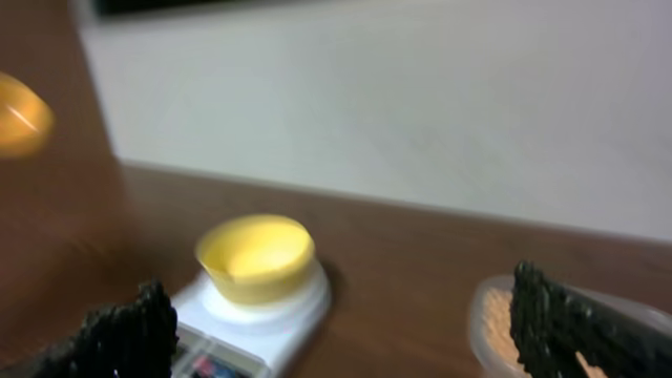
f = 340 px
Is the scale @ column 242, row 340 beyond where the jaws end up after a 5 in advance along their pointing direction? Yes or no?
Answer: yes
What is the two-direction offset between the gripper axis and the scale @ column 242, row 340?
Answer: left by 9.0 cm, then down by 20.3 cm
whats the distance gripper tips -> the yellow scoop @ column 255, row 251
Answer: 33.9 cm
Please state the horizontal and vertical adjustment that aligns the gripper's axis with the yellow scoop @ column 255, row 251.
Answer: left by 9.6 cm, then down by 17.4 cm
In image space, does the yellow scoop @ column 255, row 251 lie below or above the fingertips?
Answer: above
